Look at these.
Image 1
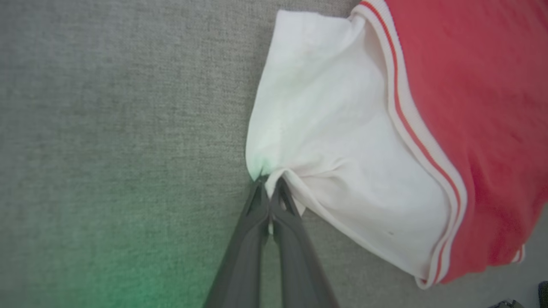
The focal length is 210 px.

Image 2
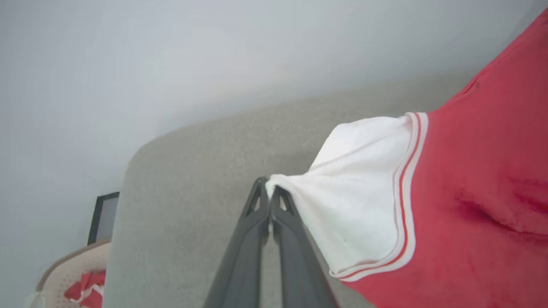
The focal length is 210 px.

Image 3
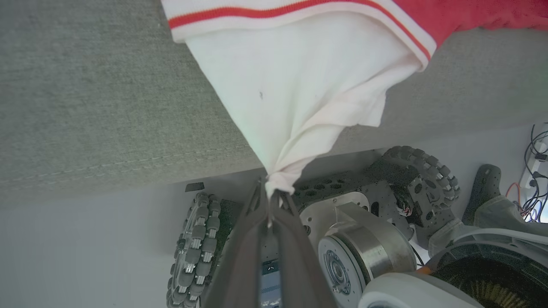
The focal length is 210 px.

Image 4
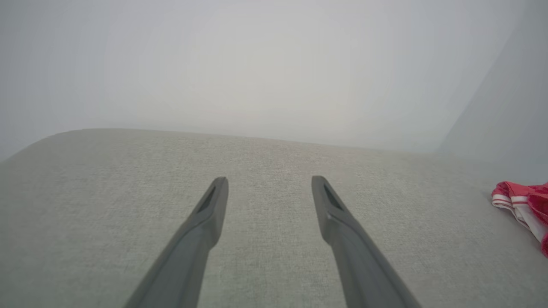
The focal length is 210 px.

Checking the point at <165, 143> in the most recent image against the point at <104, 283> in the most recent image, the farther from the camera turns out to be the point at <165, 143> in the most recent image.
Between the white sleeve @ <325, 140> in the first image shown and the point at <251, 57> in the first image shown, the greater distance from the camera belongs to the white sleeve @ <325, 140> in the first image shown.
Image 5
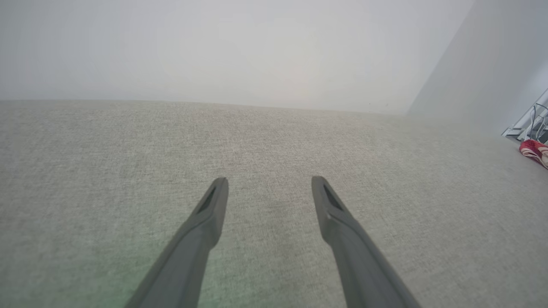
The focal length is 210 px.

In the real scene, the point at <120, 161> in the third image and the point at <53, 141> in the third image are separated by 1.4 inches, point to point.
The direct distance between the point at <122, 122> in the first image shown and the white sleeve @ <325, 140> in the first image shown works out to 4.2 inches.
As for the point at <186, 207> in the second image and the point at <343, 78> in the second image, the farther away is the point at <343, 78> in the second image.
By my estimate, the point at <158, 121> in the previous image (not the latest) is 19.3 inches from the camera.
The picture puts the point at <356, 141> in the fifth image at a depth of 9.0 inches.
